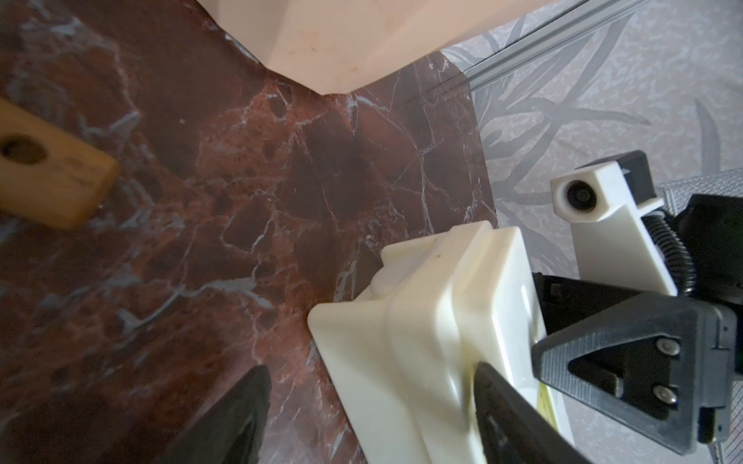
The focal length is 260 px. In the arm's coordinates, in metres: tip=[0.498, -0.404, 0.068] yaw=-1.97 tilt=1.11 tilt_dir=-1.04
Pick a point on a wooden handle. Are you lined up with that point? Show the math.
Wooden handle: pixel (78, 178)
Spot straight below the gripper: (292, 366)
Gap right in the picture: about -0.084 m
Gap up in the picture: about 0.049 m
Picture right, in the arm's axes = (cos(yaw), sin(yaw)) = (cos(-1.97), sin(-1.97)) = (-0.389, -0.921)
Picture up, in the arm's axes = (-sin(yaw), cos(yaw)) = (0.921, -0.389)
Move = gap right * picture right + gap up * picture up = -0.084 * (-0.389, -0.921) + 0.049 * (0.921, -0.389) = (0.078, 0.058) m
New position = tip + move = (0.498, -0.404) + (0.078, 0.058) = (0.576, -0.346) m
Length of the move = sqrt(0.078^2 + 0.058^2) = 0.097 m
Lined up (within 0.02 m)? 0.097 >= 0.02, so no
